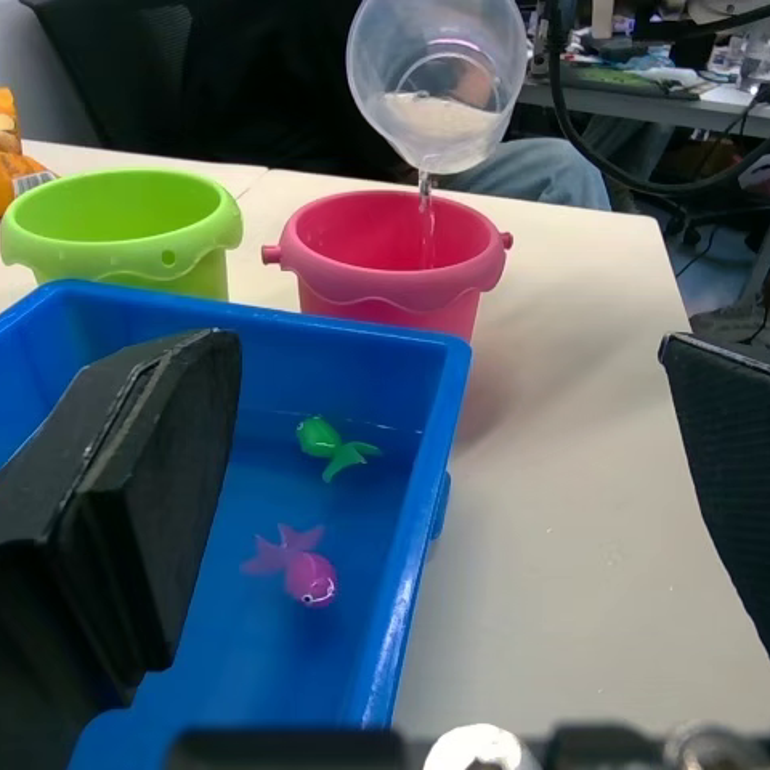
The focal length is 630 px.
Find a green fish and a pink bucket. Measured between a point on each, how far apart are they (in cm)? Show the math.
Green fish: at (316, 437), depth ≈ 28.6 cm
Pink bucket: at (352, 244), depth ≈ 37.1 cm
Difference across the image ≈ 10.6 cm
Depth difference = 37.1 - 28.6 = 8.5 cm
Distance = √(difference across the image² + depth difference²) = √(10.6² + 8.5²) = 13.6 cm
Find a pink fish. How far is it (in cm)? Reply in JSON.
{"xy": [310, 581], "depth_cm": 22.9}
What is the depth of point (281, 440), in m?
0.301
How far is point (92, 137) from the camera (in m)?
0.885
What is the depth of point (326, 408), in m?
0.288
